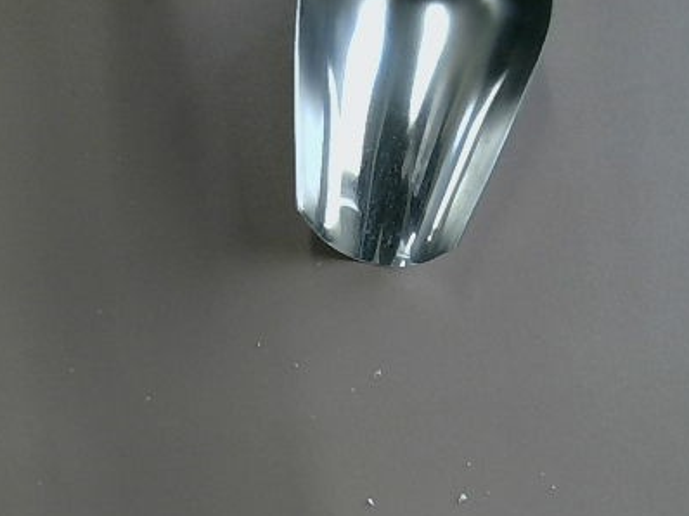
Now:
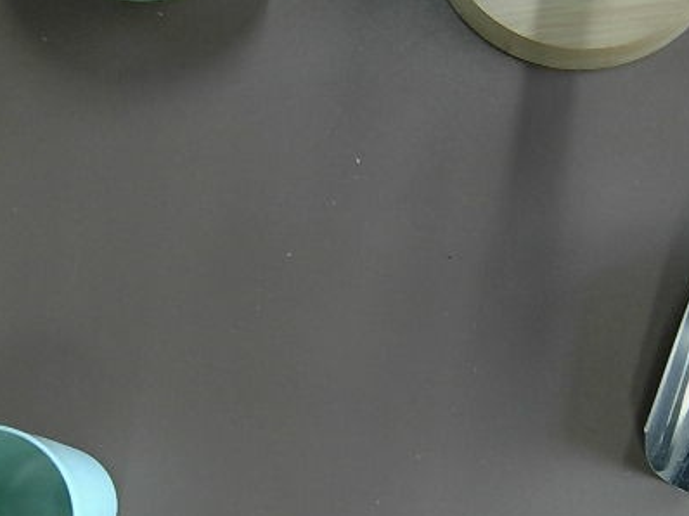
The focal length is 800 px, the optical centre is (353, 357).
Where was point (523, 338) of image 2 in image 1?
[172, 155]
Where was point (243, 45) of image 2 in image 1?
out of view
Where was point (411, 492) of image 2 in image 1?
[102, 350]
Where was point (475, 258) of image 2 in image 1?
[99, 86]
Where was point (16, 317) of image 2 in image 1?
out of view
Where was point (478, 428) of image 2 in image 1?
[152, 263]
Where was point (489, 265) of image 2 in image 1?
[115, 89]
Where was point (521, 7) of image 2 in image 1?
out of view
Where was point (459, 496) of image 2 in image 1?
[152, 338]
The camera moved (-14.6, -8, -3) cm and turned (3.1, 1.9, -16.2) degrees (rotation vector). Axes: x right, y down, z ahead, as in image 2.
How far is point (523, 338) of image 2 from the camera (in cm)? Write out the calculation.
Match in image 1: (172, 155)
Lens distortion: small
Corrected for the turn = (172, 155) rotated by (-3.1, -1.9, 16.2) degrees = (204, 153)
Parallax in x = 204 - 523 = -319 px
Pixels from centre = 204 - 353 = -149 px
Depth = (focal length · move right - pixels from centre · move ahead) / parallax = (800 · (-14.6) - (-149) · (-3)) / (-319) = (-11680 - 447) / (-319) = -12127 / (-319) = 38.0 cm
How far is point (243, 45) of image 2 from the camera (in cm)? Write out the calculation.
Match in image 1: out of view, so can't triangulate
Depth ≈ 39.3 cm
